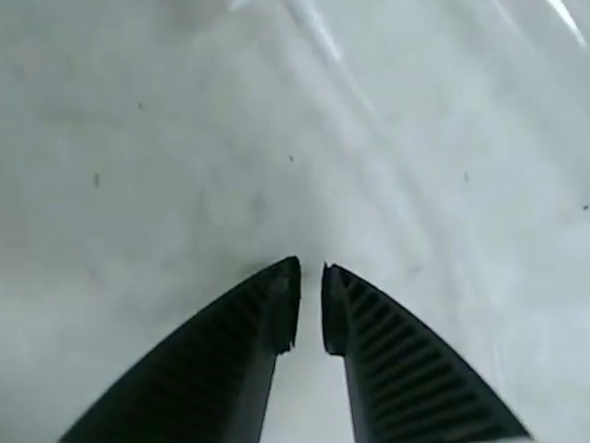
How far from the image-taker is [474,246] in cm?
15.1

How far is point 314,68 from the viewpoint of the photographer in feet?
0.429

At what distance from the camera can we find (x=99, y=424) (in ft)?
0.291

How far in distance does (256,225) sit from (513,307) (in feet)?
0.249

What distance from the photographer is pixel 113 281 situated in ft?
0.453

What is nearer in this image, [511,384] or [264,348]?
[264,348]

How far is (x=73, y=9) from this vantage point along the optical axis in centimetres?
12.4

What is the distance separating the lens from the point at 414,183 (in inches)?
5.62

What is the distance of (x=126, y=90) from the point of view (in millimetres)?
128

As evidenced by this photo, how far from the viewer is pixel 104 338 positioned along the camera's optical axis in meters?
0.142

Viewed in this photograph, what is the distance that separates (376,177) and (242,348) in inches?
2.15

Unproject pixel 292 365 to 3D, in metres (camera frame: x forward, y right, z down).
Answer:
(0.150, -0.001, 0.037)

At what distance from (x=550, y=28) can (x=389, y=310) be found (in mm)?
81

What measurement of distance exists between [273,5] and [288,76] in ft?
0.050

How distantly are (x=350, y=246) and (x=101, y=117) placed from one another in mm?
64

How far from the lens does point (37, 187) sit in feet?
0.428

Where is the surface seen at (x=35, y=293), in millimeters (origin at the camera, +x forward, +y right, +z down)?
(137, -59, 16)

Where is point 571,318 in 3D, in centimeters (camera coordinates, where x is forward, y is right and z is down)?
(15.8, 7.8, 2.7)
